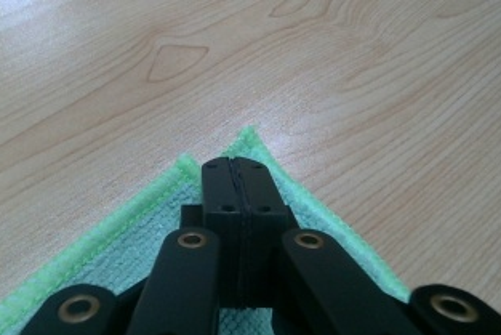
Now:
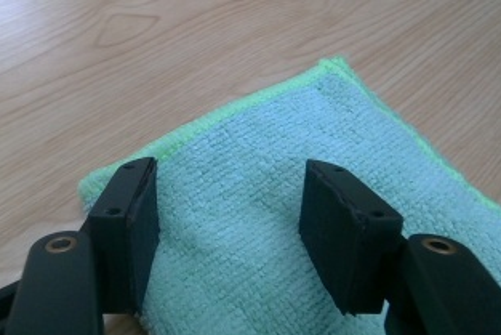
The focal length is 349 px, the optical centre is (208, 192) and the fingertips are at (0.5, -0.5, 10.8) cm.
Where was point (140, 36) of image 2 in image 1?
[190, 69]
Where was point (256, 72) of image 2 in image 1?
[308, 109]
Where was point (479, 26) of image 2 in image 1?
out of view
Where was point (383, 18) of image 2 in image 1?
[435, 45]
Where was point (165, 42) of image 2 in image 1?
[216, 76]
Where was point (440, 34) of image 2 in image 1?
[495, 62]
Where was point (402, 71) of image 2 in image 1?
[455, 104]
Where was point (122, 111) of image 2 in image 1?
[176, 152]
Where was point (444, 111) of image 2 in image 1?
[496, 150]
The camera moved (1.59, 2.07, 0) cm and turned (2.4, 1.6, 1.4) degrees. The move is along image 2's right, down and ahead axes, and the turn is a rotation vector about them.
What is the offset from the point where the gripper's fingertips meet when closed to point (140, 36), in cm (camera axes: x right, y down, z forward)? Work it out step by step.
In image 1: (190, 69)
Lens distortion: small
Corrected for the turn = (190, 69) rotated by (-2.4, -1.6, -1.4) degrees = (178, 86)
Parallax in y = 86 − 36 = 50 px
Pixels from centre = 86 − 192 = -106 px
Depth = (focal length × move down − pixels from centre × move ahead) / parallax = (349 × 2.07 − (-106) × 0) / 50 = (722.43 − 0) / 50 = 722.43 / 50 = 14.4 cm
Right of the camera = (x − centre x) × depth / focal length = (140 − 208) × 14.4 / 349 = -2.8 cm
Down from the camera = (y − centre y) × depth / focal length = (36 − 192) × 14.4 / 349 = -6.4 cm
Offset = (right, down, depth) − fingertips = (-2.8, -6.4, 14.4) − (0.5, -0.5, 10.8) = (-3.3, -5.9, 3.6) cm
Between the fingers? no
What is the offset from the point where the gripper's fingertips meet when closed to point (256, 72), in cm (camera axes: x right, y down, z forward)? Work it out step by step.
In image 1: (308, 109)
Lens distortion: small
Corrected for the turn = (308, 109) rotated by (-2.4, -1.6, -1.4) degrees = (295, 123)
Parallax in y = 123 − 72 = 51 px
Pixels from centre = 123 − 192 = -69 px
Depth = (focal length × move down − pixels from centre × move ahead) / parallax = (349 × 2.07 − (-69) × 0) / 51 = (722.43 − 0) / 51 = 722.43 / 51 = 14.2 cm
Right of the camera = (x − centre x) × depth / focal length = (256 − 208) × 14.2 / 349 = 2.0 cm
Down from the camera = (y − centre y) × depth / focal length = (72 − 192) × 14.2 / 349 = -4.9 cm
Offset = (right, down, depth) − fingertips = (2.0, -4.9, 14.2) − (0.5, -0.5, 10.8) = (1.5, -4.4, 3.4) cm
Between the fingers? no
